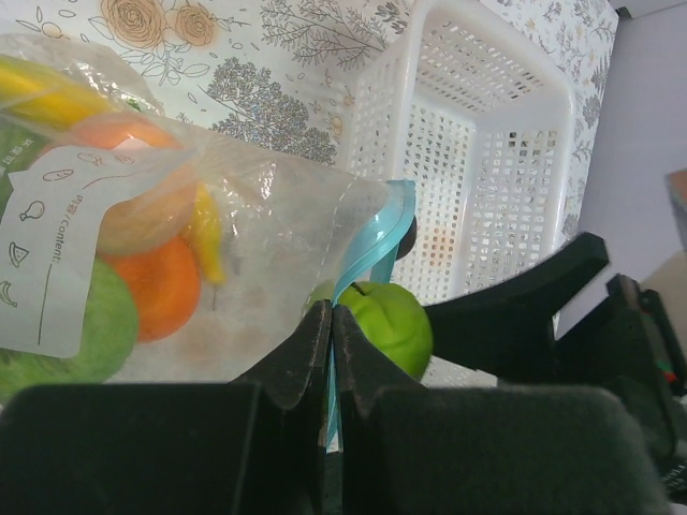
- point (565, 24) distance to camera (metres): 0.62
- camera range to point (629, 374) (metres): 0.15
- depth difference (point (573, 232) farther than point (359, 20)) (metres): 0.33
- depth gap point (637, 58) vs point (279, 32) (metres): 0.40
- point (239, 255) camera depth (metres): 0.35
